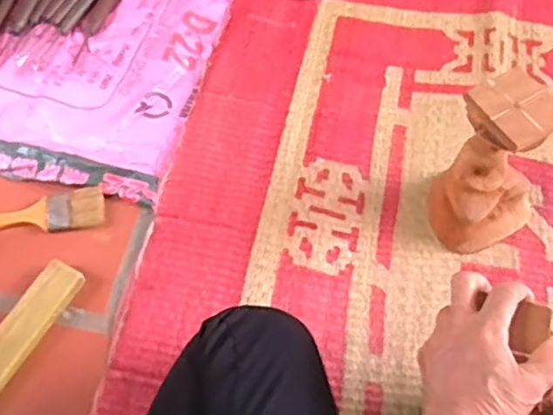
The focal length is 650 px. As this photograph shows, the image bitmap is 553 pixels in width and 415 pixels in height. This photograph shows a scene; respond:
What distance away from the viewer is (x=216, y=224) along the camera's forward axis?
74.2 cm

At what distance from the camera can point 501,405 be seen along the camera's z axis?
19.02 inches

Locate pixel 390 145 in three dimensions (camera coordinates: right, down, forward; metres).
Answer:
(0.141, -0.079, 0.814)

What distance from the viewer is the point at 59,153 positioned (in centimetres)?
76.3

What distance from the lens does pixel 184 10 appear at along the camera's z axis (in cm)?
89.2

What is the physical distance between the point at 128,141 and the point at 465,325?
0.459 metres

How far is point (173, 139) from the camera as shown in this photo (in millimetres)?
793

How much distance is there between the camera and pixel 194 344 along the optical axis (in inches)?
22.65

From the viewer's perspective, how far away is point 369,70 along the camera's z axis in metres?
0.855

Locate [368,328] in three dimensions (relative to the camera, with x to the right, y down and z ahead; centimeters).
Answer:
(9.5, 12.3, 70.3)

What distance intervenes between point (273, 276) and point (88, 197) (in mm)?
230

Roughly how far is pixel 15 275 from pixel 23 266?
1.2 cm

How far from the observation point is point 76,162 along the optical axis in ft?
2.482

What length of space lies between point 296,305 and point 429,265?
156 mm

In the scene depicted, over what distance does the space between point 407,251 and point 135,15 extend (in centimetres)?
48.8

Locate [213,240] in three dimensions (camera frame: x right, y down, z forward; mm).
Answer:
(-71, 34, 734)

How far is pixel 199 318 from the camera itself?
69.6cm

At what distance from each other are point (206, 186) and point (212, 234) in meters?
0.062
